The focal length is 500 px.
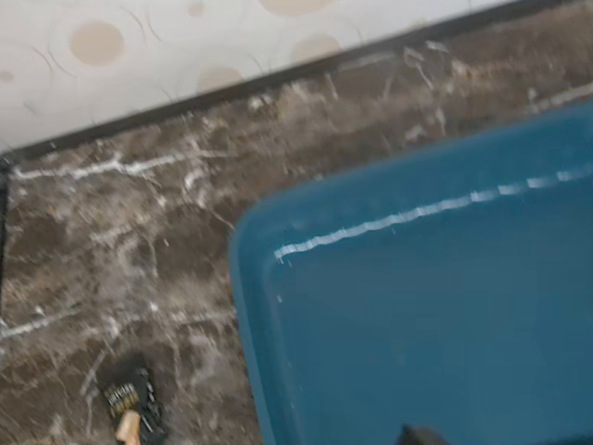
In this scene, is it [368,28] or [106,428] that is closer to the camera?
[106,428]

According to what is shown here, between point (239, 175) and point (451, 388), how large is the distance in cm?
24.3

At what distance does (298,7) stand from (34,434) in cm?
47.2

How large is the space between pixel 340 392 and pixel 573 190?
24.0cm

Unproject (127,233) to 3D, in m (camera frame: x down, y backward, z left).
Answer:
(0.012, -0.505, 0.175)

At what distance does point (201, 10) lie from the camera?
499mm

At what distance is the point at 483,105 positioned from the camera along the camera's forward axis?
21.02 inches

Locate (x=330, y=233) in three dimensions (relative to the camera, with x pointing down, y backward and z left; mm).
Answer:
(8, -481, -24)

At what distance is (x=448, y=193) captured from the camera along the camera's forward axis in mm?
478

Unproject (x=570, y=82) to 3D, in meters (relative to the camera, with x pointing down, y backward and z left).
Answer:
(-0.122, -0.536, -0.234)

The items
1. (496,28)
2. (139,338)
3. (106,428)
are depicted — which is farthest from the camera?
(496,28)

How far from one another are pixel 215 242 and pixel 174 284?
5.5 cm

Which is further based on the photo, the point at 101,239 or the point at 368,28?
the point at 368,28

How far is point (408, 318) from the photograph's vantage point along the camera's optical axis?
0.454 meters

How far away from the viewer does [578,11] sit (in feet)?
1.856

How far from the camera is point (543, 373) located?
0.436 m

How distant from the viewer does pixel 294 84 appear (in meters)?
0.561

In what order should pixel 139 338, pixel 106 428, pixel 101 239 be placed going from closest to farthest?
pixel 106 428 → pixel 139 338 → pixel 101 239

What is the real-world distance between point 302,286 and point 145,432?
0.175 m

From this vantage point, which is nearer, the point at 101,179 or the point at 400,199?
the point at 400,199

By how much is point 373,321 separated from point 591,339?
0.142 m

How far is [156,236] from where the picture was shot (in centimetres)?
50.2

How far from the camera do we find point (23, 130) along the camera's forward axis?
561 mm
